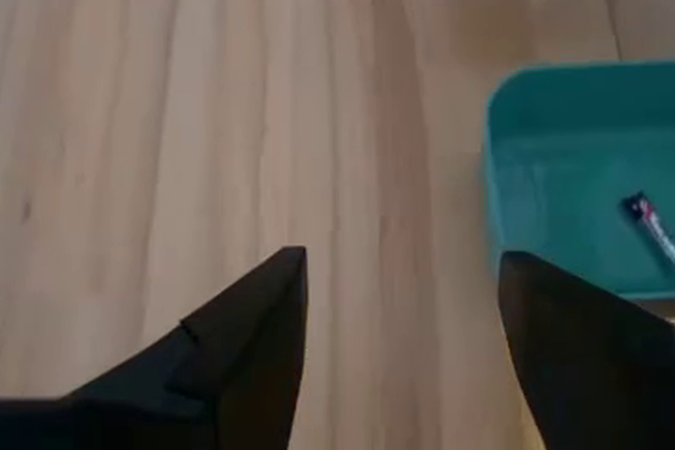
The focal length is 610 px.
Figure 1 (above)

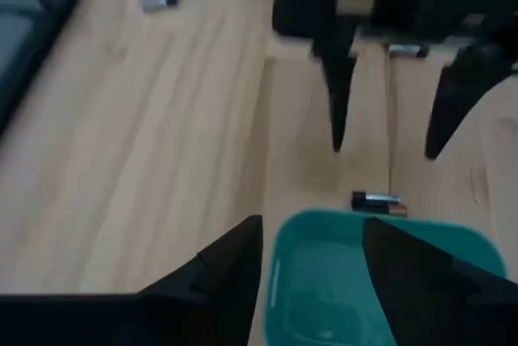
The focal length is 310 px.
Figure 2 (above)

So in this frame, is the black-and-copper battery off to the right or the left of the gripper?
right
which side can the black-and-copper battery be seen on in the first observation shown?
right
